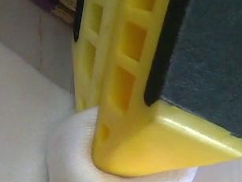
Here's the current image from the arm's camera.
**How far off is the surface at 121,46 from whoever took this picture?**
7.4 cm

**what is distance between the surface at 132,33 and the surface at 136,5**
0.6 cm

**Which object has the greater depth, the surface at 131,107 or the surface at 67,125?**
the surface at 67,125

**If I'm looking through this camera, how far away is the surface at 148,43?**
6.3 cm

**Give me the range from the camera to the surface at 136,5.**
7.0 cm

**What's the spatial distance between the surface at 148,43 and the surface at 131,107?**
1.5 cm

**More than 10 cm between the camera and the surface at 132,33? (yes/no)**
no

